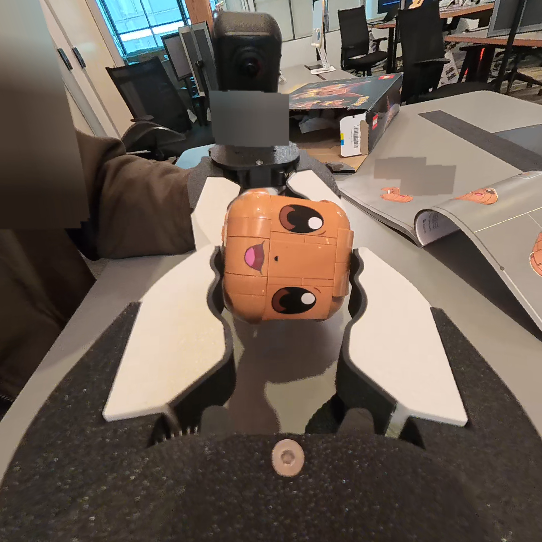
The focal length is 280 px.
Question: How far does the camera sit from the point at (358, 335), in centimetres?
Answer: Its depth is about 8 cm.

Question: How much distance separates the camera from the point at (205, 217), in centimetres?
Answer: Close to 18 cm.

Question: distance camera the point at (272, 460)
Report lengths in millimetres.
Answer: Close to 51 mm.

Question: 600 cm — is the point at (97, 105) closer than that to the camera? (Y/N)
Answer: Y.

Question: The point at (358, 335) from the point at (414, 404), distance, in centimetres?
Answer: It comes to 2 cm.

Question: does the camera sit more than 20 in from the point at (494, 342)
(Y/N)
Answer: N.

